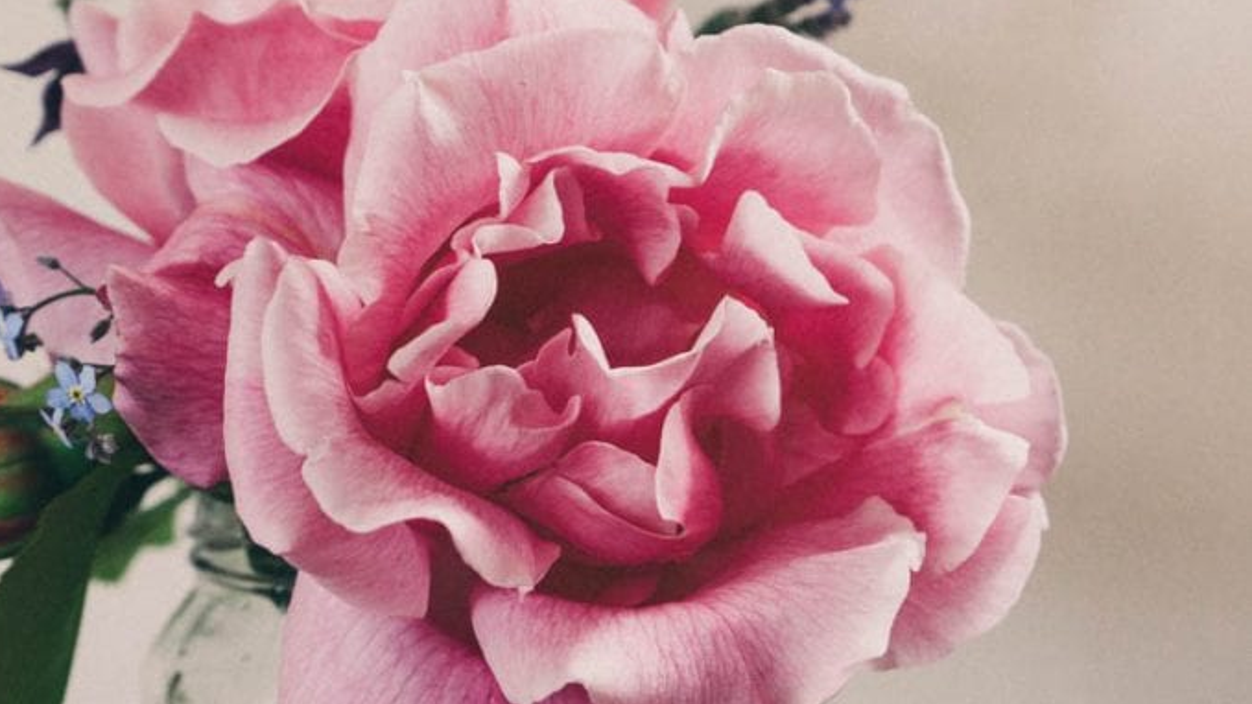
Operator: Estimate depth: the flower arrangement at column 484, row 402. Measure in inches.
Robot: 13.3 in
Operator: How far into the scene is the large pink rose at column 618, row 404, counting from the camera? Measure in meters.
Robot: 0.341 m
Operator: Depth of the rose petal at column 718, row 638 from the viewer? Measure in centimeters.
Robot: 33.6 cm
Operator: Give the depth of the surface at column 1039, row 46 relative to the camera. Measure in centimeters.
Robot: 53.6 cm
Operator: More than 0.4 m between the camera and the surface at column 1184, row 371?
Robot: yes
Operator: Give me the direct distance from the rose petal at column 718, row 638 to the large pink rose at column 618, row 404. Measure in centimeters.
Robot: 2.9 cm
